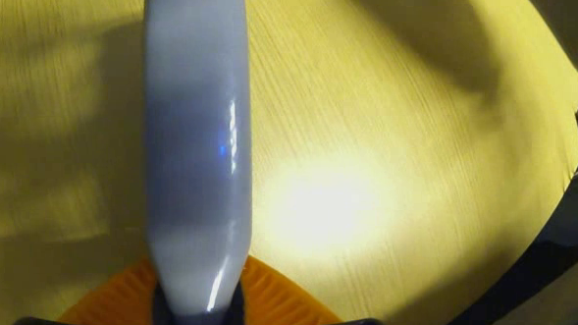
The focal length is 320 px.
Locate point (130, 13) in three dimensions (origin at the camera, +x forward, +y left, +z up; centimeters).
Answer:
(14.5, 8.9, 9.8)

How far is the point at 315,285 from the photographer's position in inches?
6.91

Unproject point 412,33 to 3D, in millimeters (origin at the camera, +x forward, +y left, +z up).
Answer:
(221, -106, 108)

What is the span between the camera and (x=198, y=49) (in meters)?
0.093

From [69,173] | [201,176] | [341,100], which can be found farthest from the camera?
[341,100]

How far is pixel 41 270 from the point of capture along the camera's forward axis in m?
0.124

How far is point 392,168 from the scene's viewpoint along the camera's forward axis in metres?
0.198

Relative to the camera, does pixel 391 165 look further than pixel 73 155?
Yes

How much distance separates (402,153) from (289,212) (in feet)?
0.290

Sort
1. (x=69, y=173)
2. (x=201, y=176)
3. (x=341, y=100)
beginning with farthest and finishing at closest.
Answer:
(x=341, y=100) > (x=69, y=173) > (x=201, y=176)

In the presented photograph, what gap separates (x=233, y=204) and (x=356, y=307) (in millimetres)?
144

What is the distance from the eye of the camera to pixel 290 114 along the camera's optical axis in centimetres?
17.5

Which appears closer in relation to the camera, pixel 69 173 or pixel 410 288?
pixel 69 173

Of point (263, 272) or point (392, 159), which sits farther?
point (392, 159)

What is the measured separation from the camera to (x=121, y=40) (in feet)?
0.471

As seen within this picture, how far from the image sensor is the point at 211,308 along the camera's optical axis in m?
0.096

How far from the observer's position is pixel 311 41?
0.185m

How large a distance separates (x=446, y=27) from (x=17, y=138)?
345mm

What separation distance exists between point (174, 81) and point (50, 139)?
0.097 meters

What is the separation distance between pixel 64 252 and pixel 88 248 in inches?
0.59

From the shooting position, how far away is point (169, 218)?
0.093m

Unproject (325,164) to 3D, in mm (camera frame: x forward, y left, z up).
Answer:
(181, -21, -2)

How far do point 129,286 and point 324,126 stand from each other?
5.40 inches
